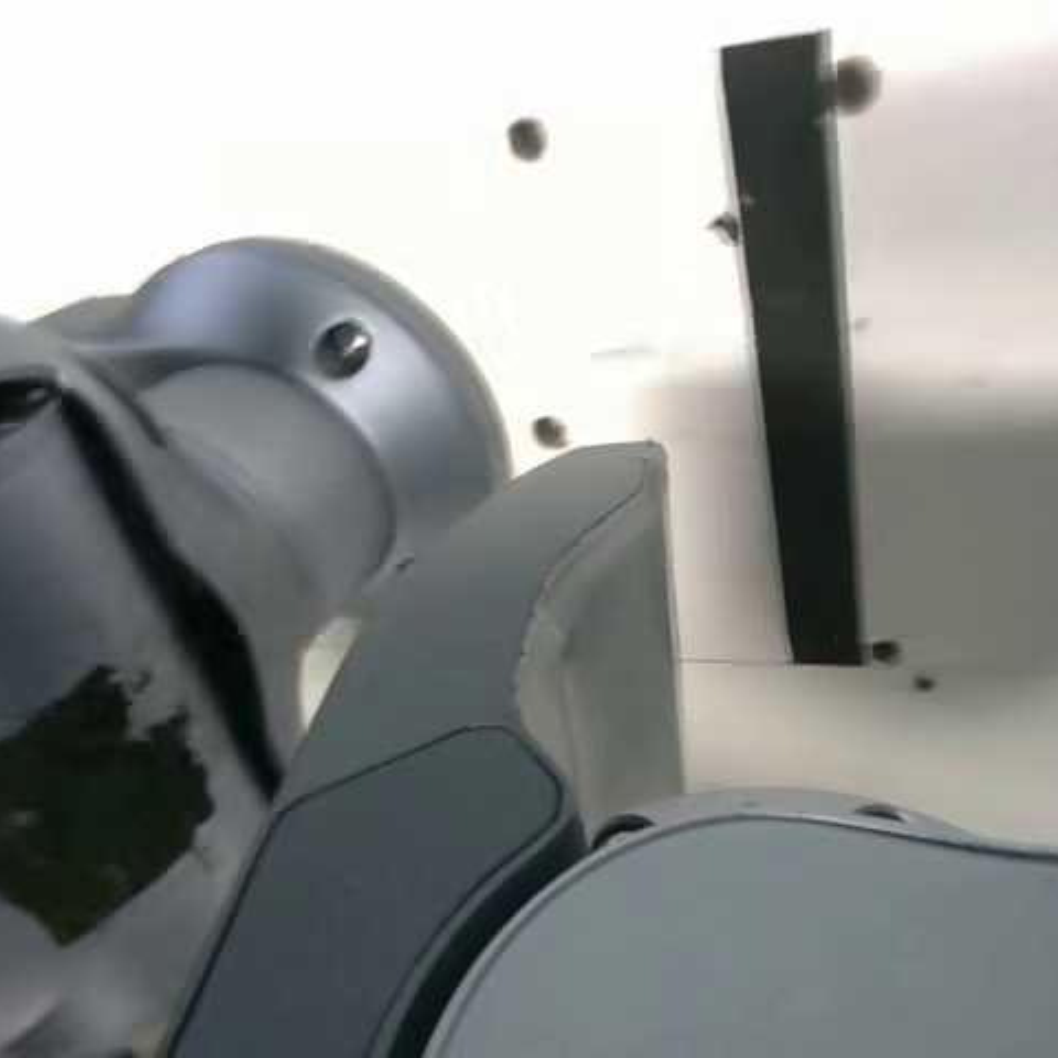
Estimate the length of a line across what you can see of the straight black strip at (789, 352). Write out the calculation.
Physical size ≈ 1.9 cm
Edges: (756, 355), (844, 349)
Apparent size = √((844 − 756)² + (355 − 349)²) = 88 px
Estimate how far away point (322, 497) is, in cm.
19.1
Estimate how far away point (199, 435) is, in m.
0.175
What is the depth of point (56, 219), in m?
0.212
